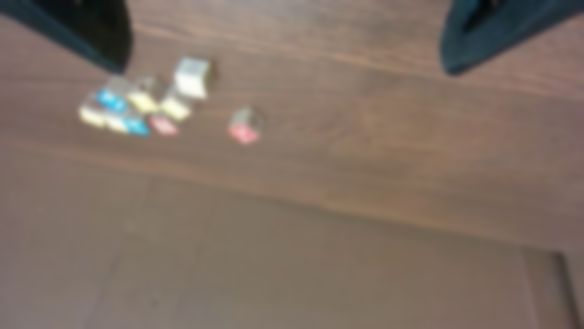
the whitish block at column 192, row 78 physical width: 4.1 cm
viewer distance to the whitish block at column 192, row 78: 31.2 cm
